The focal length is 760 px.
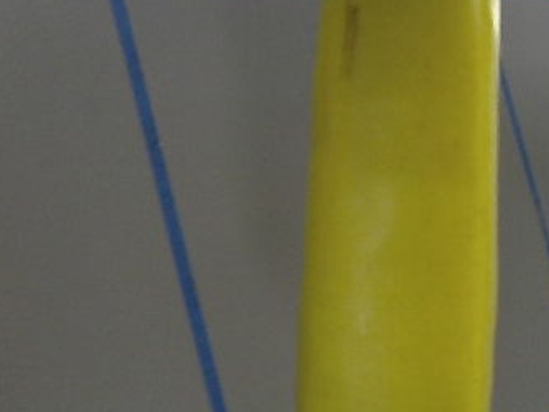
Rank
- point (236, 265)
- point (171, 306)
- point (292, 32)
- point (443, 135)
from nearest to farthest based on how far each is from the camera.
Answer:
point (443, 135) → point (171, 306) → point (236, 265) → point (292, 32)

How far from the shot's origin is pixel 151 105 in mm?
469

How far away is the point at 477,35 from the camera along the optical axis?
0.142 m

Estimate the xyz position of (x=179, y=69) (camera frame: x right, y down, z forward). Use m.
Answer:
(-0.060, -0.087, 0.485)

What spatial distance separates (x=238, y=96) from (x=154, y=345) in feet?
0.562

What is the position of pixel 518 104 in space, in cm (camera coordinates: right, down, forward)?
(23.7, -9.8, 72.1)

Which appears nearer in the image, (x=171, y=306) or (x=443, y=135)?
(x=443, y=135)

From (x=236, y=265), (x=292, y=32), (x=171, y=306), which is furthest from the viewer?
(x=292, y=32)

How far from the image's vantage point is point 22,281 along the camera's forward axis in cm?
40.6

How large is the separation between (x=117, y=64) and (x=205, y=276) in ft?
0.454

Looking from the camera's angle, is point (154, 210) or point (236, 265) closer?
point (154, 210)

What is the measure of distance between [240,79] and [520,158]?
1.064ft

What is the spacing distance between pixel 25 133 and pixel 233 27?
0.166 m

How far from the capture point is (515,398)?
2.112 feet

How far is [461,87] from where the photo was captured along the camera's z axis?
0.463 ft

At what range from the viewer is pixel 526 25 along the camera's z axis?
0.756m

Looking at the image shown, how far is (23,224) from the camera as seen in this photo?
41.1 cm

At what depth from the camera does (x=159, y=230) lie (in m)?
0.459

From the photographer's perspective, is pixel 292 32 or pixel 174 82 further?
pixel 292 32

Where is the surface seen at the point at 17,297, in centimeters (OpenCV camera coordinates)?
(-13.1, 4.6, 40.3)

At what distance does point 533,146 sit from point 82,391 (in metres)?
0.493

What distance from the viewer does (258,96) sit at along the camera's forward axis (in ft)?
1.711

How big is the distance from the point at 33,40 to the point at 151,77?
0.073 m
